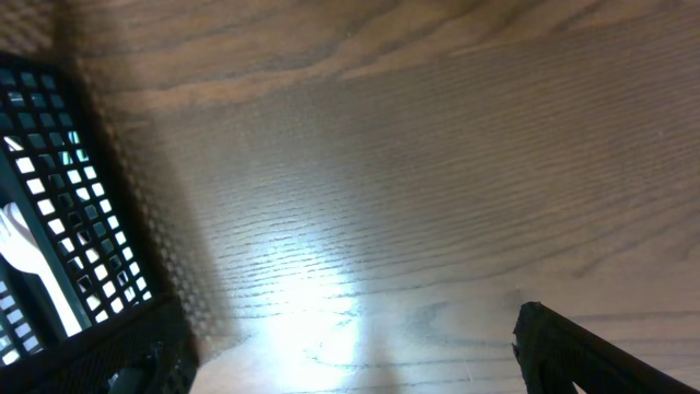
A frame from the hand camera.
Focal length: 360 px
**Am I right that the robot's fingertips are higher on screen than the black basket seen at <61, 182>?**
No.

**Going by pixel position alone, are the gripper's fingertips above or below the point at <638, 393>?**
The gripper's fingertips appear above the point at <638, 393> in the photo.

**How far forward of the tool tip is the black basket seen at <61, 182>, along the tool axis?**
12.2 cm from the fingertips.

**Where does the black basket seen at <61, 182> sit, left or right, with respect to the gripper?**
From what I can see, left.

